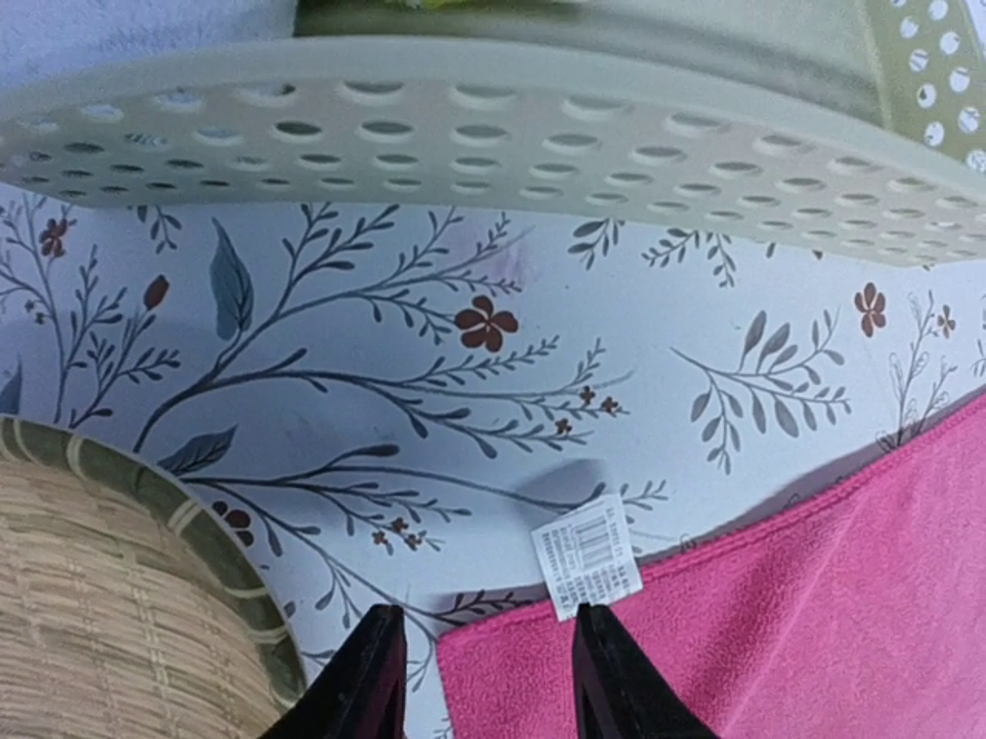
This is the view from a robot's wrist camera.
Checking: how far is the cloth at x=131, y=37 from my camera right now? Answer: 6.8 centimetres or so.
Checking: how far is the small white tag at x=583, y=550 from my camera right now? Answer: 13.4 centimetres or so.
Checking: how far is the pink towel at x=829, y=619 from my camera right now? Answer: 14.2 centimetres or so.
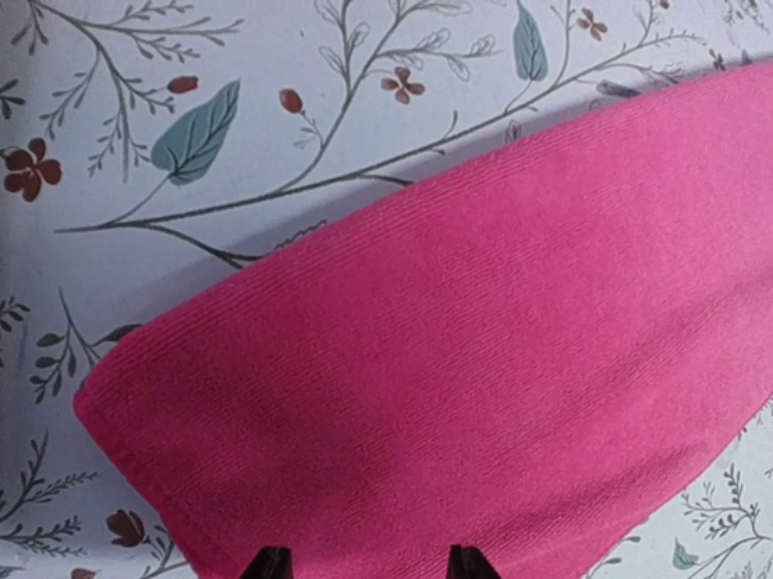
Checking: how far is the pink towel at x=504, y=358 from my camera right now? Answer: 13.3 centimetres or so.
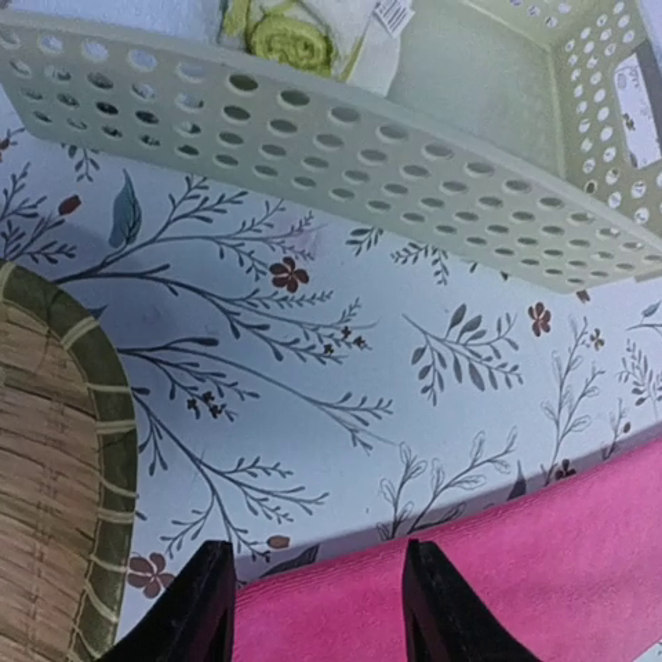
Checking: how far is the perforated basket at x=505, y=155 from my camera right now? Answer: 12.2 centimetres or so.
